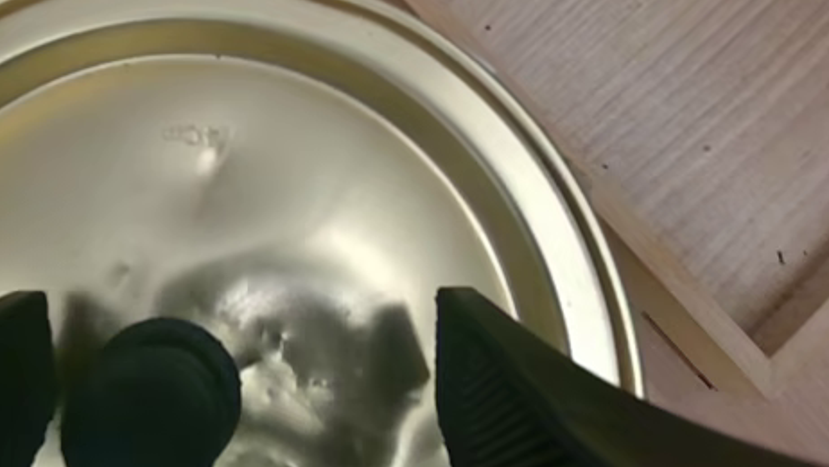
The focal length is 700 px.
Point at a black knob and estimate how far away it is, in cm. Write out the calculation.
Position in the image: (151, 415)
Edges: (91, 368), (212, 464)
Apparent size = √((212 − 91)² + (464 − 368)²) = 154 px
True size ≈ 2.2 cm
Distance = focal length × true size ÷ apparent size = 700 × 2.2 ÷ 154 = 10.0 cm
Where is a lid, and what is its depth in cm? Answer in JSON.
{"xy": [246, 151], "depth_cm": 13.9}
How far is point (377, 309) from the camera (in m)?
0.133
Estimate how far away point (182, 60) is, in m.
0.143
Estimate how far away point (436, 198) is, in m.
0.139
